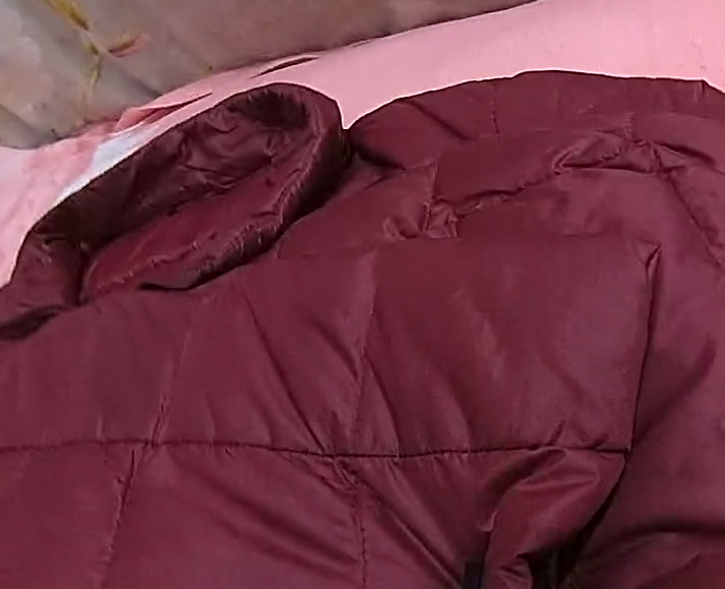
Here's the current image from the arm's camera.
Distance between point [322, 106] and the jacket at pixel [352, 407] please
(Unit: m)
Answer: That's roughly 0.174 meters.
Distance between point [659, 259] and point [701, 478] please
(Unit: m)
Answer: That's roughly 0.050 meters.
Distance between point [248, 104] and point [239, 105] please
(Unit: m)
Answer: That's roughly 0.008 meters.
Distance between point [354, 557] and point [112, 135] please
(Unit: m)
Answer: That's roughly 0.567 meters.
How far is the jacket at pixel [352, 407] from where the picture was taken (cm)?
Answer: Close to 14.1 centimeters.
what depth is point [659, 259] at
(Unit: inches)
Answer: Depth: 5.0 inches.
